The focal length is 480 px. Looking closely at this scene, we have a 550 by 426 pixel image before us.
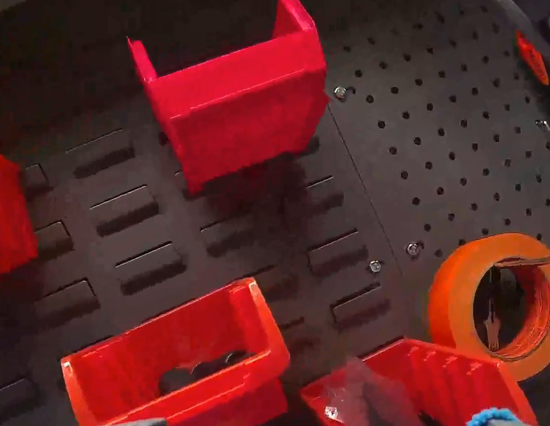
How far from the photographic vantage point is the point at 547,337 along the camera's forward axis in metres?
0.344

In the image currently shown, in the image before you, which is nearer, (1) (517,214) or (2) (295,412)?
(2) (295,412)

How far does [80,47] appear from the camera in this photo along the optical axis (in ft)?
1.368

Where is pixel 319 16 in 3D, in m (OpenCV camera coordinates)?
(0.039, -0.178, 0.444)

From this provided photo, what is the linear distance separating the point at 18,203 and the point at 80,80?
119 millimetres

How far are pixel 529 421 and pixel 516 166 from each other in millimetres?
274

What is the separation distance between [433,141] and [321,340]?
206mm

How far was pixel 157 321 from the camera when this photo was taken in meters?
0.360

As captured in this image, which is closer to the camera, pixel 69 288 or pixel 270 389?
pixel 270 389

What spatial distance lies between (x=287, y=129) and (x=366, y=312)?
16.6 centimetres

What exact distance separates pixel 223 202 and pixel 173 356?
13.1 cm

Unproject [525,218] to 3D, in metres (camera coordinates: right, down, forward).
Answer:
(0.233, 0.000, 0.424)

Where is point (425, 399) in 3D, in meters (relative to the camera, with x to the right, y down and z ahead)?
(0.115, 0.141, 0.338)

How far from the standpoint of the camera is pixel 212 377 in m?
0.220

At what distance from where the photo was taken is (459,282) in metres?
0.345

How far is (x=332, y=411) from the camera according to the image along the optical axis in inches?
10.02

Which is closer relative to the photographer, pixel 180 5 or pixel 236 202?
pixel 236 202

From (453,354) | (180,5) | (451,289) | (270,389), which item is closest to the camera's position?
(270,389)

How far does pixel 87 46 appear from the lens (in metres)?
0.418

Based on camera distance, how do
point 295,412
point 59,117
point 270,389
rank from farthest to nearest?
point 59,117 → point 295,412 → point 270,389

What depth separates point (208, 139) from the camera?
300 millimetres

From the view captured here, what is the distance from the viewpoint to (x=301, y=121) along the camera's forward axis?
332mm

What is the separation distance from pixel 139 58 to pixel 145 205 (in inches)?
5.41
